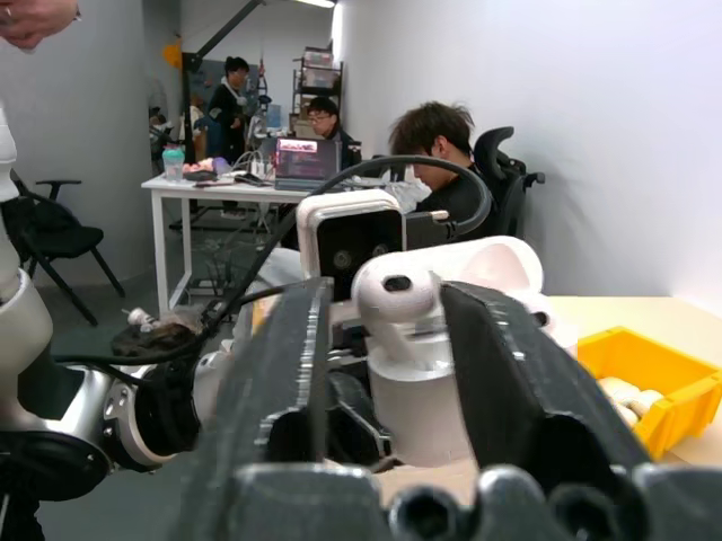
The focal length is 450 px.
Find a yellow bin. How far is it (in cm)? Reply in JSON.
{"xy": [621, 354], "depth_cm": 53.0}
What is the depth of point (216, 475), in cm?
5.4
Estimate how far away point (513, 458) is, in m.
0.066
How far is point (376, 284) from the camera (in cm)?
11.8
